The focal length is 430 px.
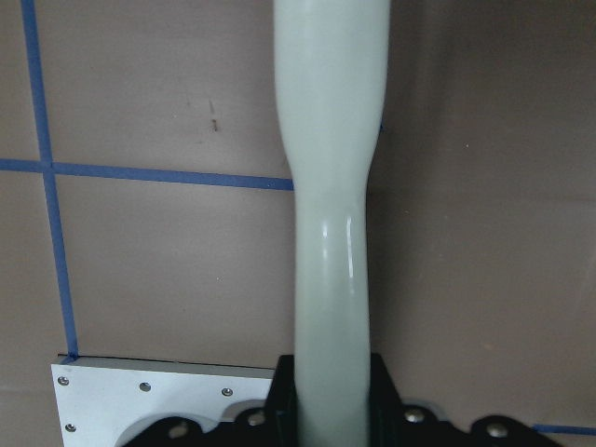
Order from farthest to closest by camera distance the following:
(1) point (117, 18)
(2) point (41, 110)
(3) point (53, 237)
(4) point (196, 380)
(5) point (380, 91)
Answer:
(4) point (196, 380) → (3) point (53, 237) → (2) point (41, 110) → (1) point (117, 18) → (5) point (380, 91)

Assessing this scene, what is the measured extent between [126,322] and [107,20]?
0.262 meters

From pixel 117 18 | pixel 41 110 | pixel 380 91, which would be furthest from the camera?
pixel 41 110

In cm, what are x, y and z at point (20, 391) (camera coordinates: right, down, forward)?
(-28.7, 17.1, 44.2)

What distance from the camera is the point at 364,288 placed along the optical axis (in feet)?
0.477

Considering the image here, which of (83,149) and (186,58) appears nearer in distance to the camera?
(186,58)

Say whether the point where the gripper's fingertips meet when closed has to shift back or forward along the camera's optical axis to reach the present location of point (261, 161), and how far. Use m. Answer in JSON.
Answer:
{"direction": "forward", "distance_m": 0.196}

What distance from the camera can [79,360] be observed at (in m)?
0.423

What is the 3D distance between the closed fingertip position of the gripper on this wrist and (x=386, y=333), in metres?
0.267

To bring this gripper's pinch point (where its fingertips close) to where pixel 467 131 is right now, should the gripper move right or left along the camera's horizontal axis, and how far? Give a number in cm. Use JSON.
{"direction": "right", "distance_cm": 12.2}

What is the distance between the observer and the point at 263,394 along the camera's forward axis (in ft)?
1.396

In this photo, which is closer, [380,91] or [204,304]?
[380,91]

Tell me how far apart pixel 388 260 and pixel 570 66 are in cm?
20.7

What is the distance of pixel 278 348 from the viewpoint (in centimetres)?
42.0

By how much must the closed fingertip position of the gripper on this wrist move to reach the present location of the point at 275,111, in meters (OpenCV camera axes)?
(-0.032, -0.148, 0.182)

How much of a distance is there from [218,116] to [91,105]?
10.0cm

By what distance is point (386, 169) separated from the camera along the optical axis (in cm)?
35.8

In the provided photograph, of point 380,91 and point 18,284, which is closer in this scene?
point 380,91

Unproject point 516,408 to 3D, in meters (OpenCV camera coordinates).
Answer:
(0.222, 0.188, 0.442)

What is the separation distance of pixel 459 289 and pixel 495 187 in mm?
98

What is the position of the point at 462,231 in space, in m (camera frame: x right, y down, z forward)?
(0.141, 0.005, 0.376)

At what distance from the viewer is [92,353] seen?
16.71 inches

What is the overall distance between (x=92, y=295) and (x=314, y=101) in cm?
34.1

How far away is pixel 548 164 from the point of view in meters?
0.355

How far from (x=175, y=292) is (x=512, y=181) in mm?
311

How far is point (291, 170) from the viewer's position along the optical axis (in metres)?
0.154

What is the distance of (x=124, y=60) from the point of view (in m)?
0.330
